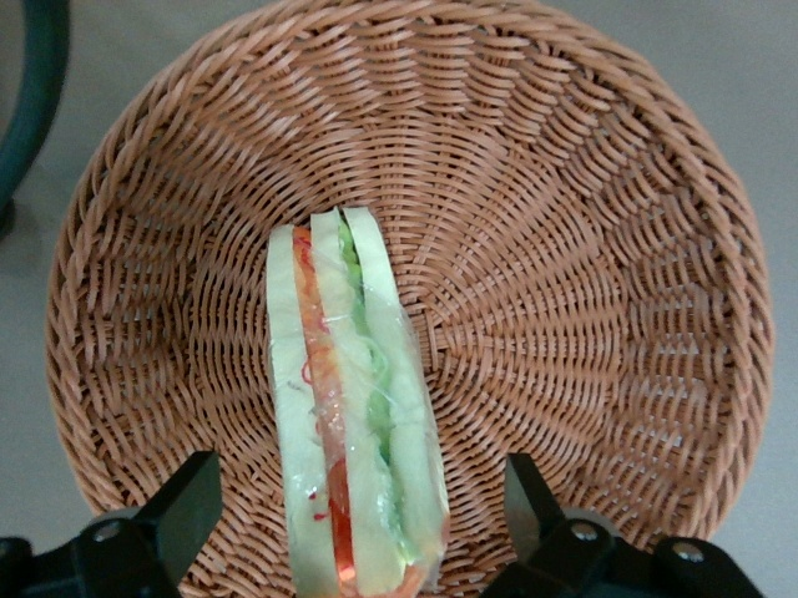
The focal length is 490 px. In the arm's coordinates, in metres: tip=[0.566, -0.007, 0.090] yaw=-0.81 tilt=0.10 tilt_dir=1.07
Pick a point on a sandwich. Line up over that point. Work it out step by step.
Sandwich: at (355, 412)
Going straight down, the gripper lands at: (366, 460)
Offset right in the image ~ -0.002 m
Offset up in the image ~ 0.020 m
Image right, in the arm's axes = (cos(yaw), sin(yaw)) = (cos(-0.81), sin(-0.81)) = (0.689, -0.724)
Image up, in the arm's axes = (-sin(yaw), cos(yaw)) = (0.724, 0.689)
Move = offset right * image right + offset up * image up = -0.002 * (0.689, -0.724) + 0.020 * (0.724, 0.689) = (0.013, 0.015) m
Target = tip + move = (0.566, -0.007) + (0.013, 0.015) = (0.579, 0.008) m
Distance to move = sqrt(0.013**2 + 0.015**2) = 0.01985 m
Lined up before the move (within 0.02 m)? 0.01985 < 0.02, so yes
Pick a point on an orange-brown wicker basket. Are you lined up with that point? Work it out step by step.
Orange-brown wicker basket: at (599, 249)
Going straight down, the gripper lands at: (366, 460)
Offset right in the image ~ 0.105 m
Offset up in the image ~ 0.073 m
Image right, in the arm's axes = (cos(yaw), sin(yaw)) = (cos(-0.81), sin(-0.81)) = (0.689, -0.724)
Image up, in the arm's axes = (-sin(yaw), cos(yaw)) = (0.724, 0.689)
Move = offset right * image right + offset up * image up = 0.105 * (0.689, -0.724) + 0.073 * (0.724, 0.689) = (0.125, -0.026) m
Target = tip + move = (0.566, -0.007) + (0.125, -0.026) = (0.691, -0.033) m
Distance to move = sqrt(0.125**2 + (-0.026)**2) = 0.128 m
Lined up (within 0.02 m)? 0.128 >= 0.02, so no
